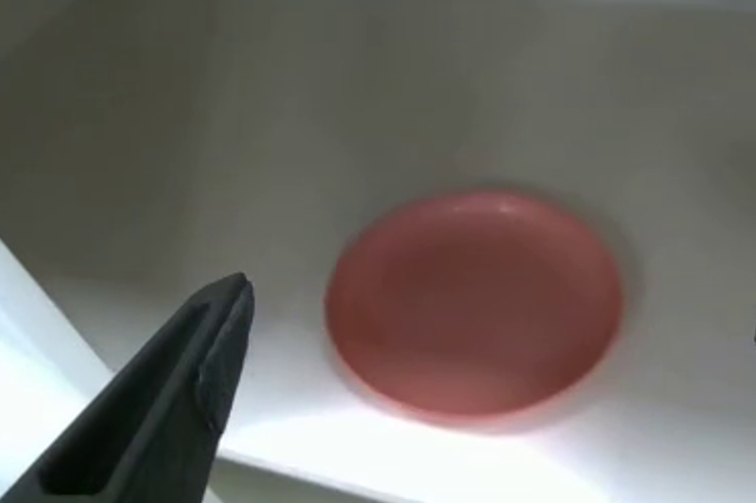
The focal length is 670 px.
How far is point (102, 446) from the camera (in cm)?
8.3
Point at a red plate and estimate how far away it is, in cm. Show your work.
Position in the image: (473, 294)
Endpoints: (331, 335), (618, 274)
Span in pixels = sqrt((618 - 331)^2 + (335 - 274)^2) = 293 px
Actual span ≈ 15.6 cm
Distance from the camera = focal length * actual span / span in pixels = 670 * 15.6 / 293 = 35.7 cm
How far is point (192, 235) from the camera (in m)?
0.426
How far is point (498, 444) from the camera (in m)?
0.325
